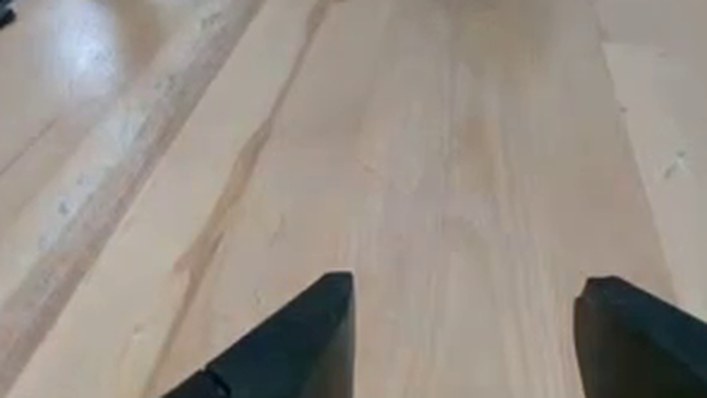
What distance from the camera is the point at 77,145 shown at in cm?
39.9

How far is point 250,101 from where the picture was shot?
43.7cm

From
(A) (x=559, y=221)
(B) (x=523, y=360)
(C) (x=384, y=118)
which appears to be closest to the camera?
(B) (x=523, y=360)

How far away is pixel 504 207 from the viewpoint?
1.160ft

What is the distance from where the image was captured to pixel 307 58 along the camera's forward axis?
0.480m

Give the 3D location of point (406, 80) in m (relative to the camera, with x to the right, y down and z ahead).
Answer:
(0.031, -0.070, 0.455)

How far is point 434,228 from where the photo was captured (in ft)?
1.118

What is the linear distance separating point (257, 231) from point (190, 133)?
0.306 feet

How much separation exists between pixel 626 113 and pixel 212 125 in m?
0.226

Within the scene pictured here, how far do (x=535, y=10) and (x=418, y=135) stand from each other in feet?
0.652

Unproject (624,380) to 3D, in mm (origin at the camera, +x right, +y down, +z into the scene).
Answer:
(31, 21, 88)

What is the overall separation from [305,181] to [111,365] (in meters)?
0.130

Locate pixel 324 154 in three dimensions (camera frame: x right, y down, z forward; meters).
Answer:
(-0.014, -0.023, 0.391)

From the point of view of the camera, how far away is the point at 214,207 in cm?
35.6

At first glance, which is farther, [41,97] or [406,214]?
[41,97]

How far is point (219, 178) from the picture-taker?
37.4 centimetres

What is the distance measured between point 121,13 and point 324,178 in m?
0.255

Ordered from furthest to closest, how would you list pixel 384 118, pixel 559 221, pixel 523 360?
pixel 384 118
pixel 559 221
pixel 523 360

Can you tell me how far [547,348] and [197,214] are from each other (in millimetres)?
163

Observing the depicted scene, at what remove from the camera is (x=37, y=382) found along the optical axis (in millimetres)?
273

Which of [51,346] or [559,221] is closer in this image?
[51,346]

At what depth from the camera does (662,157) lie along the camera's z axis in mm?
387
